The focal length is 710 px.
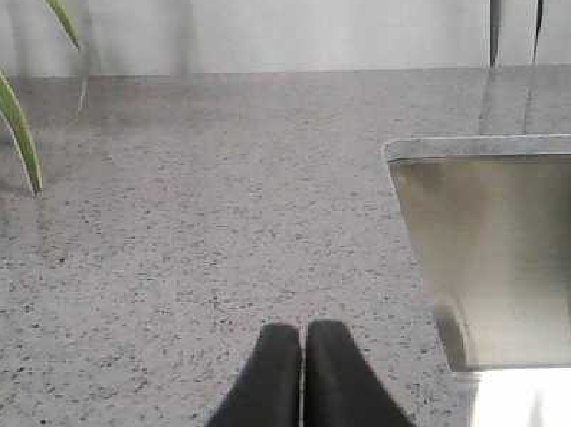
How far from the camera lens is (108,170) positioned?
440 millimetres

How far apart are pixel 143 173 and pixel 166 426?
222 mm

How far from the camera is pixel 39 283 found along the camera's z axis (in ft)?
1.06

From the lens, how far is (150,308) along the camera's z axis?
30.2 centimetres

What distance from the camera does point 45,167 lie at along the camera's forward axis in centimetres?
44.6

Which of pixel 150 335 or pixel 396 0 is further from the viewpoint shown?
pixel 396 0

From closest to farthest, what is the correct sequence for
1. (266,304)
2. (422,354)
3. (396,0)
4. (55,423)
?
(55,423) < (422,354) < (266,304) < (396,0)

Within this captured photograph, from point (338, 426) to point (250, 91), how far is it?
0.51 m

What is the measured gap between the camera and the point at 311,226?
36.5cm

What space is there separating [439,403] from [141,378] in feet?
0.35

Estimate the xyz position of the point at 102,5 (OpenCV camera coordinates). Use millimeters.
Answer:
(-155, -177, 601)

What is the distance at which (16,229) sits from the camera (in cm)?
37.2

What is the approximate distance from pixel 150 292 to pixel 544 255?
1.208 feet

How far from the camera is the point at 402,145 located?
0.47 meters

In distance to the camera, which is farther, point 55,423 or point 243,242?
point 243,242

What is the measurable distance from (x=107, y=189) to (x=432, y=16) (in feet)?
1.10

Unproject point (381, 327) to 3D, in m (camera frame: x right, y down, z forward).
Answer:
(0.039, 0.046, 0.286)

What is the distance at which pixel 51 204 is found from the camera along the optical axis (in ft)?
1.30

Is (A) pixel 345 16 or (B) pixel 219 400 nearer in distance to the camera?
(B) pixel 219 400

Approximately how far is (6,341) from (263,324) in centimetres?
10.1

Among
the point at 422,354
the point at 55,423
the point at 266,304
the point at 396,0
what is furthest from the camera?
the point at 396,0

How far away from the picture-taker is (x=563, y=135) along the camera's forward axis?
0.53 m

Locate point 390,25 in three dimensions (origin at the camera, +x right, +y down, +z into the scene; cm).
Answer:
(9.1, -16.3, 60.8)
